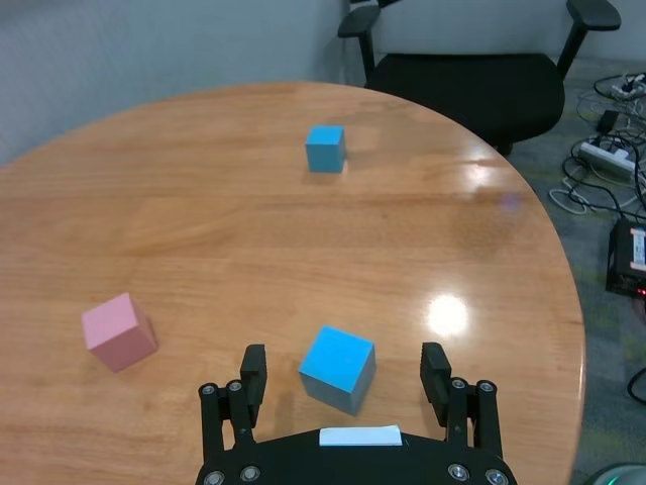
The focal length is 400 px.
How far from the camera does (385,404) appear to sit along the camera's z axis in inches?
8.28

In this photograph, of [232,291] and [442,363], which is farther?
[232,291]

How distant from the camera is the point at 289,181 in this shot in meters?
0.36

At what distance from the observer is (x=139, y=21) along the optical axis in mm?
585

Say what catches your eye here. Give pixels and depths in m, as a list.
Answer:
- tabletop (252, 202): 0.344 m
- office chair (475, 71): 1.126 m
- pink block (119, 331): 0.230 m

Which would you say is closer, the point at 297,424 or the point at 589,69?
the point at 297,424

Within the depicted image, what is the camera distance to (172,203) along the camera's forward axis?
358 millimetres

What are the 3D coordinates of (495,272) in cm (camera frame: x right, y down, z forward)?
(11.6, 1.7, 26.0)

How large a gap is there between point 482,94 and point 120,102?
0.87 m

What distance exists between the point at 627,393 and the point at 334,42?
47.36 inches

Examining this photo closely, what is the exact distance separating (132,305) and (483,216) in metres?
0.25

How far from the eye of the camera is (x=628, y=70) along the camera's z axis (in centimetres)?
183.9

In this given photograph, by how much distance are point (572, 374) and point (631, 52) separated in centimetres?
128.6

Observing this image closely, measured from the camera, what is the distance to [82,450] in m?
0.21

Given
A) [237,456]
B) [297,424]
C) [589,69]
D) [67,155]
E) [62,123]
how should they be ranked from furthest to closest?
[589,69]
[62,123]
[67,155]
[297,424]
[237,456]

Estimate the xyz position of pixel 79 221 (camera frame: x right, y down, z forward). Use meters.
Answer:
(-0.218, -0.023, 0.359)

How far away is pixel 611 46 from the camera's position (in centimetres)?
108.9

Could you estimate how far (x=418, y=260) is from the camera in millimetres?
276
